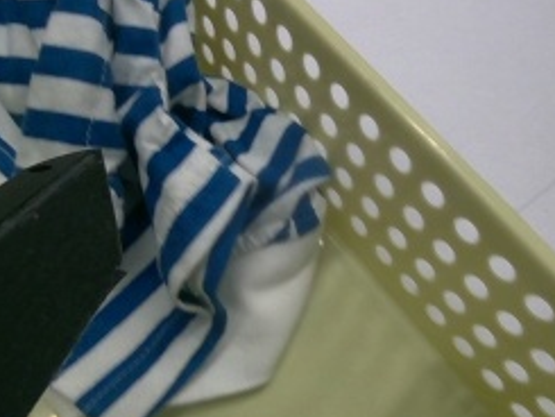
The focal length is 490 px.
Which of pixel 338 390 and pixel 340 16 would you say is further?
pixel 340 16

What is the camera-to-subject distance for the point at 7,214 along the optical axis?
0.068m

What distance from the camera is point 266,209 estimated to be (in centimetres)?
17.5

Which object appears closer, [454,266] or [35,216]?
[35,216]

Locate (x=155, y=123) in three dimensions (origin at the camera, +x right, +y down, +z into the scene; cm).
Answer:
(-3.7, -2.6, 15.3)

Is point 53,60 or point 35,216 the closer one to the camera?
point 35,216

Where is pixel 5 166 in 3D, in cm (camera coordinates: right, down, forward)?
(-9.2, -1.4, 17.6)

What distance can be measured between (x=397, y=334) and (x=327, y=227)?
0.175 ft

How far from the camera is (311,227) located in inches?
6.91

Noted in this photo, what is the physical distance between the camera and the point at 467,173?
0.450 ft

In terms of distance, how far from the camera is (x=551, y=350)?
0.139 meters

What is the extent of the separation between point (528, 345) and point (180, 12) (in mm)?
154

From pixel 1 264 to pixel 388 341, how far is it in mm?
159

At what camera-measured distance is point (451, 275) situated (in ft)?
0.525

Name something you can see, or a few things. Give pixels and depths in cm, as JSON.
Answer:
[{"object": "cloth", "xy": [171, 184], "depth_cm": 15.1}, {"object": "basket wall", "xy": [442, 241], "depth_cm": 15.5}]

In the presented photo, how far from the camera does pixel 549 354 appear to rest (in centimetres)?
14.0

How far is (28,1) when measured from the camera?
0.153 m
